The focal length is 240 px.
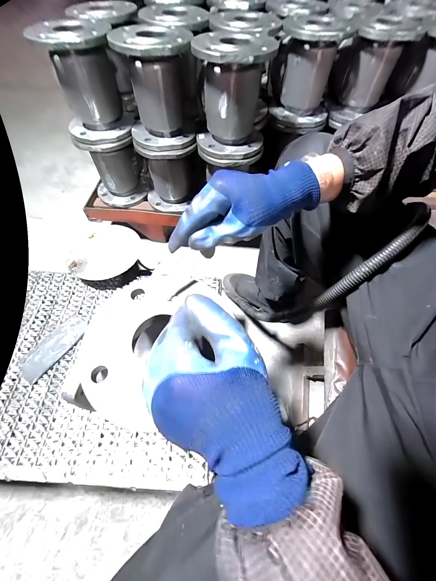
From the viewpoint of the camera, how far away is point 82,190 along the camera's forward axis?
1015mm

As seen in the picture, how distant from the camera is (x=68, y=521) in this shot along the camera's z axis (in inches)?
18.88

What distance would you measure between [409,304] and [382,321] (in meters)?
0.036

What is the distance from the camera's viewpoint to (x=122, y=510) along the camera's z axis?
0.488 m

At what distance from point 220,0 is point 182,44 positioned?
1.289 feet

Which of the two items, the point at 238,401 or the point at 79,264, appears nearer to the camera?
the point at 238,401

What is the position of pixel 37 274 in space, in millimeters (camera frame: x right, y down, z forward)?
(-426, -39, 561)

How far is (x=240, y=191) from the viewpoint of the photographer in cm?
24.3

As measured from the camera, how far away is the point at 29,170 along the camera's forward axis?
1021mm

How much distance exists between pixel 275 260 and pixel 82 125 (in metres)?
0.631

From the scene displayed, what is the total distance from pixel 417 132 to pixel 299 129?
0.598 m

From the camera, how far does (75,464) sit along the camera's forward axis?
372mm

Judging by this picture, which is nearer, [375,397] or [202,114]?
[375,397]

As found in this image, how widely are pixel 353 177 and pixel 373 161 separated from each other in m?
0.022

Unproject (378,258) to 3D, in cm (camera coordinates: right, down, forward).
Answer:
(22.2, -4.4, 32.8)

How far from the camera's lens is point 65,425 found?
403 mm

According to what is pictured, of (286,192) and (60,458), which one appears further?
(60,458)

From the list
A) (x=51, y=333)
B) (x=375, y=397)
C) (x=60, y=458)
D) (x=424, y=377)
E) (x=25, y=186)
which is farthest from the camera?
(x=25, y=186)

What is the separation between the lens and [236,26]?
0.576 meters

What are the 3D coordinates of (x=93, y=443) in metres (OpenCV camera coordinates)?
(-0.204, 0.251, 0.388)

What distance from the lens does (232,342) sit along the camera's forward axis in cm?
16.8

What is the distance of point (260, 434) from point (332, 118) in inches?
36.76

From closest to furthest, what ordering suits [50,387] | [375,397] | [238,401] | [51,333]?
[238,401], [375,397], [50,387], [51,333]
